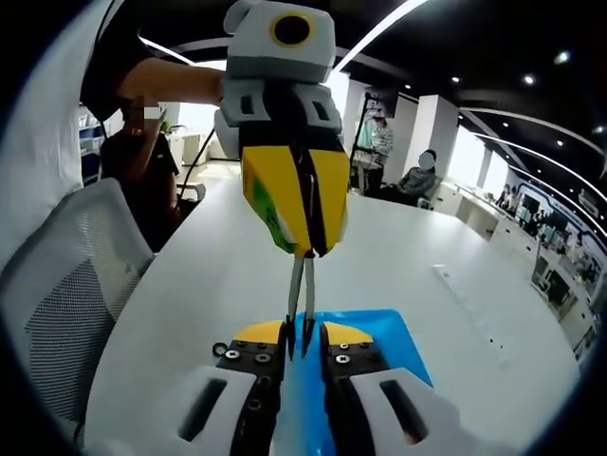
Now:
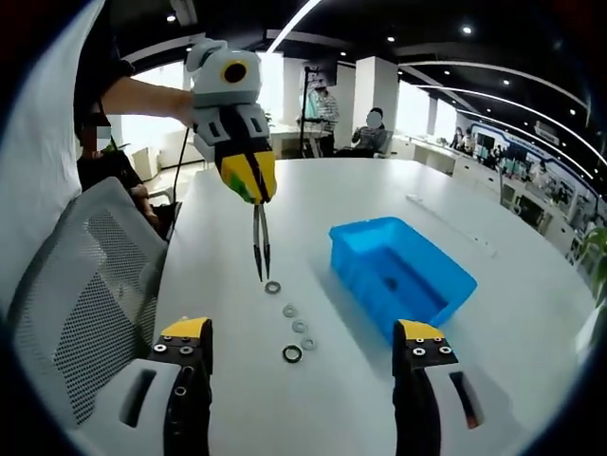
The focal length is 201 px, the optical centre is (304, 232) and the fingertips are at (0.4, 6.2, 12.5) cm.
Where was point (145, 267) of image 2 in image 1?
[123, 276]
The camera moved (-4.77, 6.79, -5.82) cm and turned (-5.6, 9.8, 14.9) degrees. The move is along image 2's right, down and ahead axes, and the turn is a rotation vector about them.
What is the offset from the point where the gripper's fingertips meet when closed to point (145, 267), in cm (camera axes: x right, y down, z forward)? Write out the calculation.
Same point in image 1: (123, 276)
Lens distortion: too large to triangulate
Depth by eye ≈ 22.5 cm
Right of the camera ≈ -23.7 cm
Down from the camera ≈ 5.2 cm
Offset = (right, down, depth) - fingertips = (-23.7, 5.2, 22.5) - (0.4, 6.2, 12.5) = (-24.1, -1.0, 10.0) cm
Between the fingers? no
